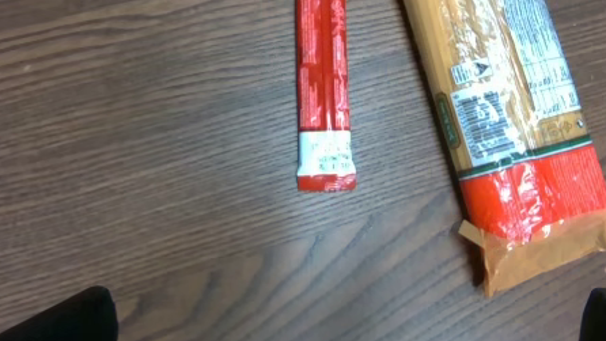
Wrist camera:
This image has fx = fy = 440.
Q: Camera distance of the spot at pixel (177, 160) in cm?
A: 25.2
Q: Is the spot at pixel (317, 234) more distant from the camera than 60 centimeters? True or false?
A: false
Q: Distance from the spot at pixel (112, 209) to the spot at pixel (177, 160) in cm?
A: 4.3
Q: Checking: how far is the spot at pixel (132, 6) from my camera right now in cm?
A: 25.8
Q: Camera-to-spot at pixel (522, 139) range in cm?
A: 23.4
